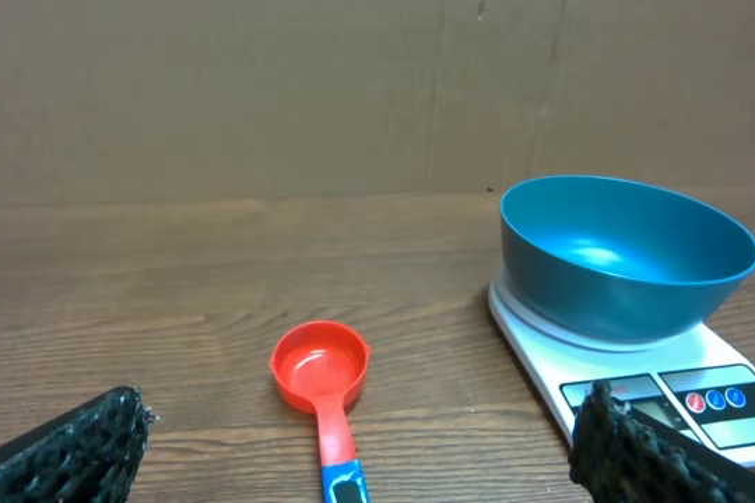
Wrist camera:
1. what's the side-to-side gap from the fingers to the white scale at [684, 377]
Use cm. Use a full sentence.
The left/right gap between the gripper fingers and the white scale at [684, 377] measures 21.4 centimeters to the right.
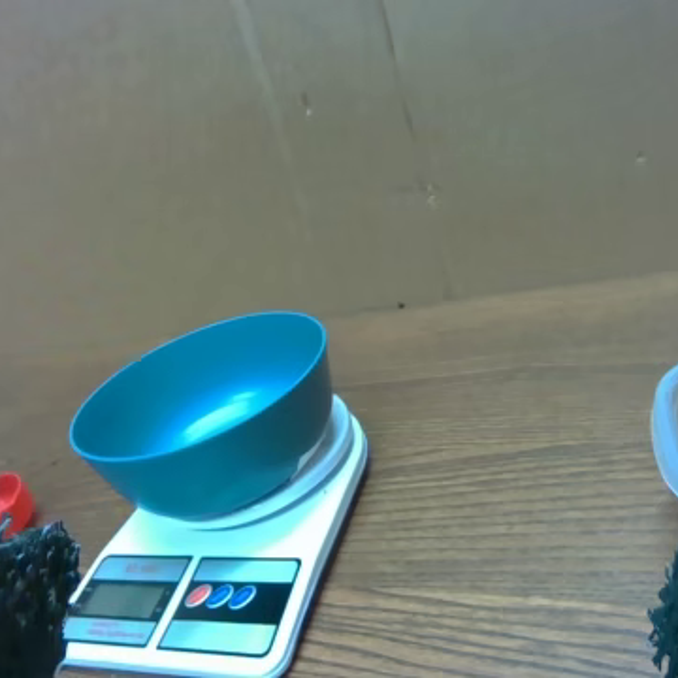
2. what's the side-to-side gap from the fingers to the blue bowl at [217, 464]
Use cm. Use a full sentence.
The left/right gap between the gripper fingers and the blue bowl at [217, 464] measures 8.6 centimeters to the left.
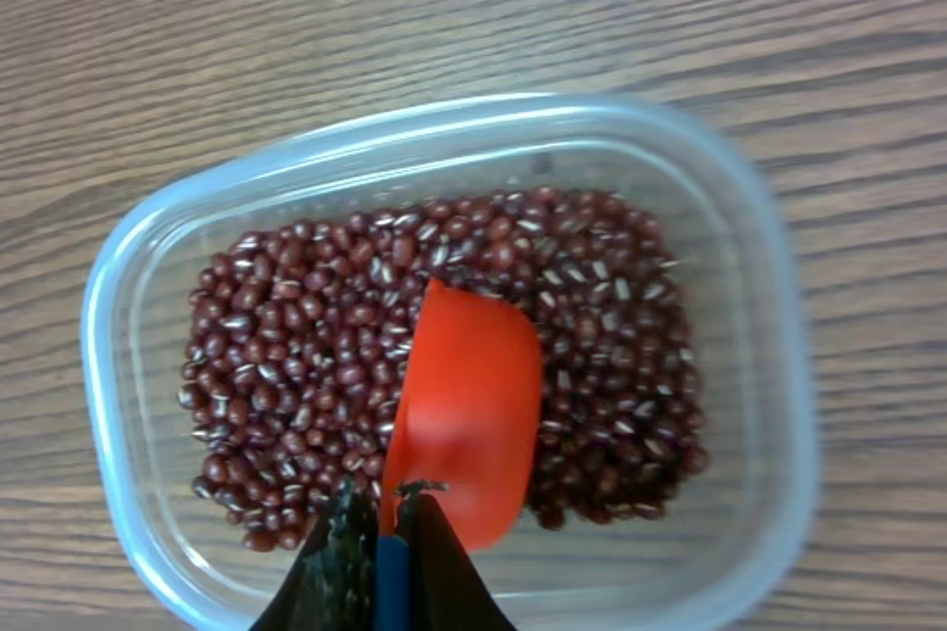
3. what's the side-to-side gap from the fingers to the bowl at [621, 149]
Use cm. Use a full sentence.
The left/right gap between the gripper fingers and the bowl at [621, 149] measures 4.6 centimeters to the right.
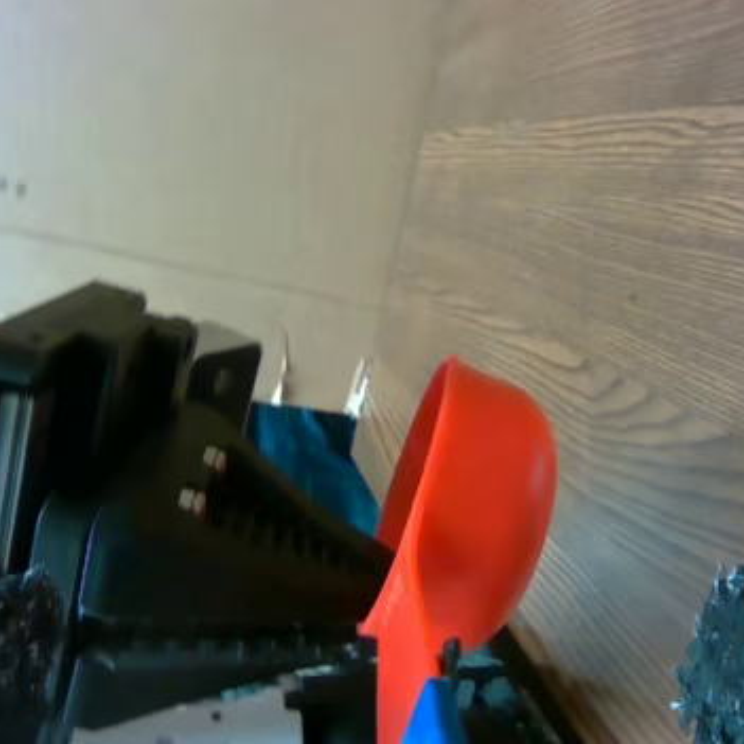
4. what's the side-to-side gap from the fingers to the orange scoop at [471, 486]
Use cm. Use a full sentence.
The left/right gap between the gripper fingers and the orange scoop at [471, 486] measures 1.6 centimeters to the right.
